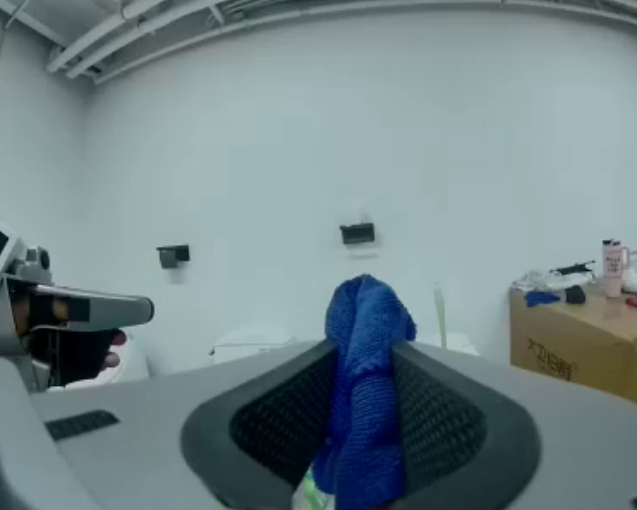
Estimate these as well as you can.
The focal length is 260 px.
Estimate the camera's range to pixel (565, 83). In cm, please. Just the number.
94.4
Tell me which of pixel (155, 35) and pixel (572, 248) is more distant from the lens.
pixel (155, 35)
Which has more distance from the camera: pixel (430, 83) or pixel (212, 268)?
pixel (212, 268)
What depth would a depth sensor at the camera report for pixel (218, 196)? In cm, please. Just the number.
150.8
